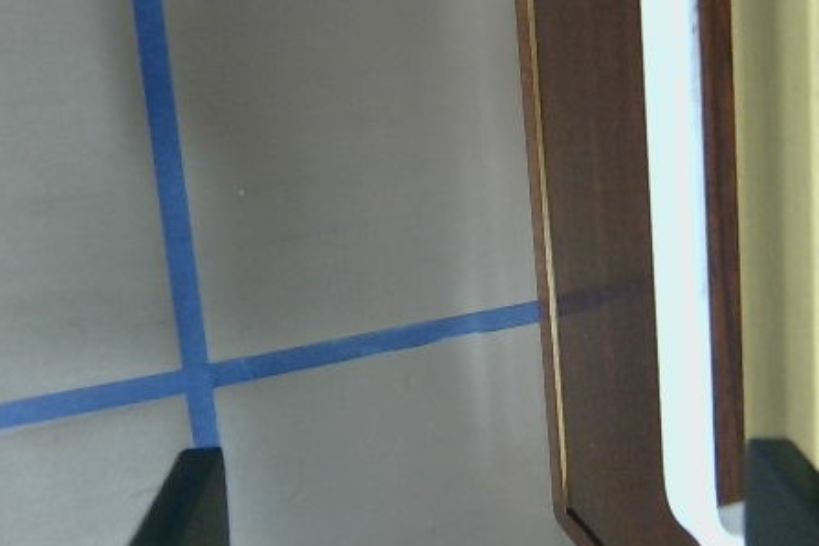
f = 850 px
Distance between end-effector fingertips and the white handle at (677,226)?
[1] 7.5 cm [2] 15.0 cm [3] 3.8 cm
1
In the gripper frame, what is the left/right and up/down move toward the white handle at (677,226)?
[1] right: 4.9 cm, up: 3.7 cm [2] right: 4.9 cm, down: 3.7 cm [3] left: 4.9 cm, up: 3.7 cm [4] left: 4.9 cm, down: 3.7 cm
1
